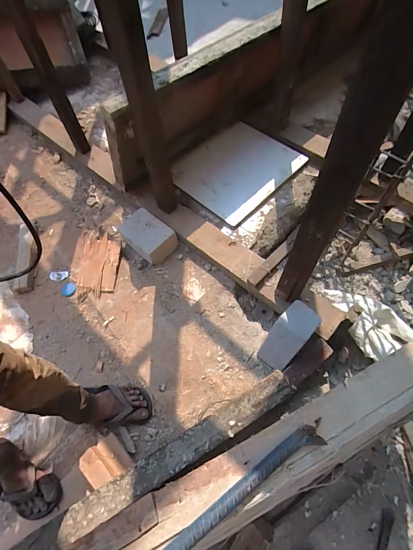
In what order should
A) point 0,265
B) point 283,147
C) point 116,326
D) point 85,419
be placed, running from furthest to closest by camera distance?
point 283,147
point 0,265
point 116,326
point 85,419

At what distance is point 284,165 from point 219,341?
0.89 meters

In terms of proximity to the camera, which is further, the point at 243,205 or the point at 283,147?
the point at 283,147

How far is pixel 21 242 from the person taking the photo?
123.3cm

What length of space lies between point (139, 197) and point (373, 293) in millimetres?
1041

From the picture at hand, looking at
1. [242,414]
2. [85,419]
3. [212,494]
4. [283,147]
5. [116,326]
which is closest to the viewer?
[212,494]

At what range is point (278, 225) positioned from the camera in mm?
1284

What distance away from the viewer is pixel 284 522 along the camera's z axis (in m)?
0.73

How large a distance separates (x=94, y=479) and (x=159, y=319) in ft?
1.61

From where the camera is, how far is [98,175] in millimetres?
1376

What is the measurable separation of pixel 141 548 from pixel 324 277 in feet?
3.56

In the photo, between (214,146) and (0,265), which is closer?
(0,265)

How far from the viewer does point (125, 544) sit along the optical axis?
40.4 centimetres

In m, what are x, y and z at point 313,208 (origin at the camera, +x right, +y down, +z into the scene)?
(0.229, -0.142, 0.636)

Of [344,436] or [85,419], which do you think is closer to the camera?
[344,436]

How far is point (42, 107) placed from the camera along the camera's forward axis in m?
1.53

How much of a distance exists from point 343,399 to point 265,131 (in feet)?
4.81

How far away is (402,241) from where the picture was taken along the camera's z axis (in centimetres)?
133.3

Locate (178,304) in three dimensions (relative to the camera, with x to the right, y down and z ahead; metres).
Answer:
(-0.105, 0.109, 1.113)

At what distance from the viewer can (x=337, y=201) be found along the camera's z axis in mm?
607

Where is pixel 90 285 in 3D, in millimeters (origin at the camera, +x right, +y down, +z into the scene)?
(-442, 41, 1143)

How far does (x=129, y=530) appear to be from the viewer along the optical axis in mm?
412

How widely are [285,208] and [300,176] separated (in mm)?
213
